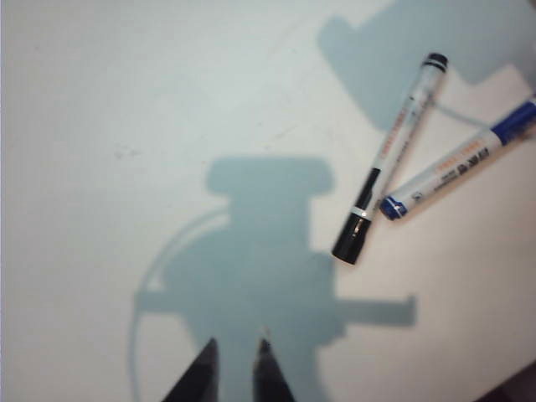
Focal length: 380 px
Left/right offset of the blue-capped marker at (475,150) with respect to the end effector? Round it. right 13 cm
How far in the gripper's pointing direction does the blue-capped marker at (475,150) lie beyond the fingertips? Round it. approximately 16 cm
